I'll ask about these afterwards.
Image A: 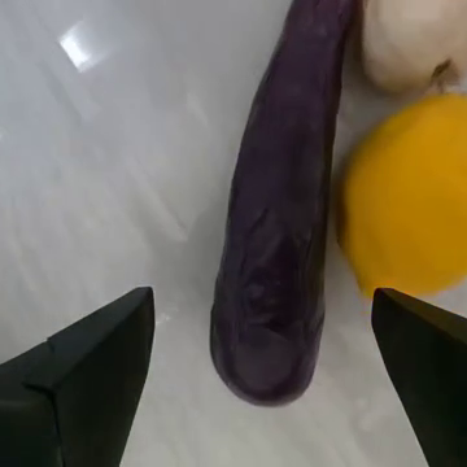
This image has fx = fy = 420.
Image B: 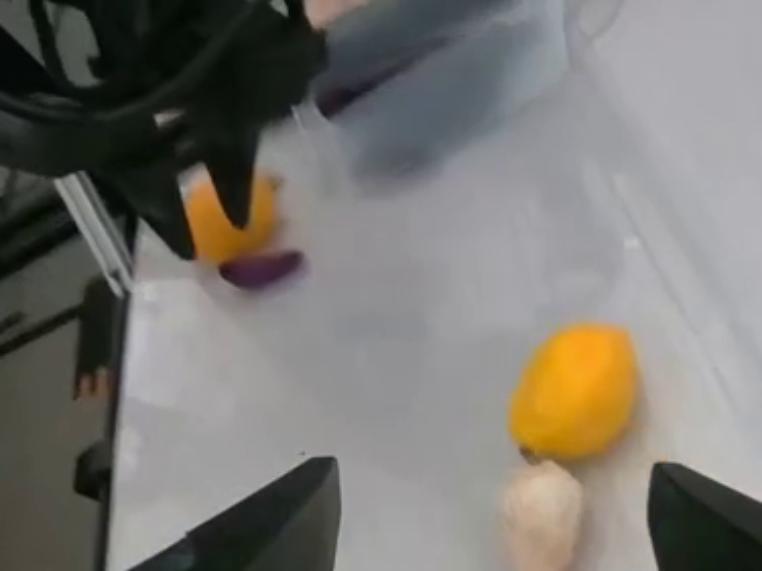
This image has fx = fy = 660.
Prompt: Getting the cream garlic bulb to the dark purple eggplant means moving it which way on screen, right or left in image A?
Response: left

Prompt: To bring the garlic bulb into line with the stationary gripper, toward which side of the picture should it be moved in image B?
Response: left

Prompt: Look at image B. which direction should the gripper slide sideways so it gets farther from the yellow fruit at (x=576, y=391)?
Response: left

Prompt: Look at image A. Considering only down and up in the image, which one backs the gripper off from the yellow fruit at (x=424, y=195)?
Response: down

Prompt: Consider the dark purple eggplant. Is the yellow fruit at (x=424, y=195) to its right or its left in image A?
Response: right

